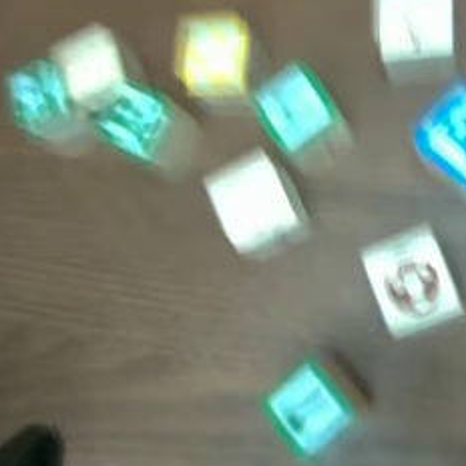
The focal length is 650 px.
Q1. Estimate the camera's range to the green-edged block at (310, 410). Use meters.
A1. About 0.254 meters

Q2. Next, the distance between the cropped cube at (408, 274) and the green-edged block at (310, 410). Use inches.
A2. About 2.6 inches

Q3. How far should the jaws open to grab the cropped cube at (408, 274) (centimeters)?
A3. About 2.8 centimeters

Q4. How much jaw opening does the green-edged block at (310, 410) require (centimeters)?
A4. About 2.9 centimeters

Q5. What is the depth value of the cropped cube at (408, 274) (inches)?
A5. About 9.9 inches

